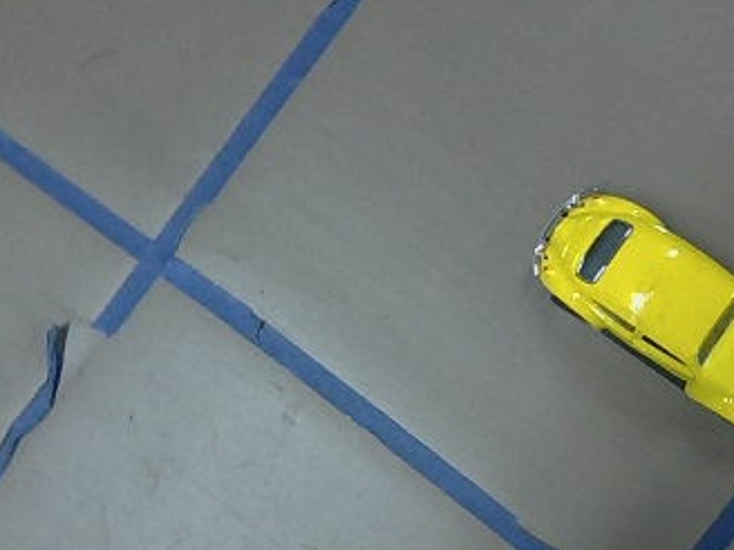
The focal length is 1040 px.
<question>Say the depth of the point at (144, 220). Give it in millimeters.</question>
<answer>431 millimeters</answer>
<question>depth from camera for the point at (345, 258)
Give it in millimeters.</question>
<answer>416 millimeters</answer>
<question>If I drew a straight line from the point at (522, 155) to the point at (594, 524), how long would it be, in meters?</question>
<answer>0.147 meters</answer>
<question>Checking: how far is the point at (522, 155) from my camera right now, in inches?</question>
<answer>16.1 inches</answer>
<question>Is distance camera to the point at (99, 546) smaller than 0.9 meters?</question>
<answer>Yes</answer>
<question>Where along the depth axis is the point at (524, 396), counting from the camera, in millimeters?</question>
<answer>399 millimeters</answer>
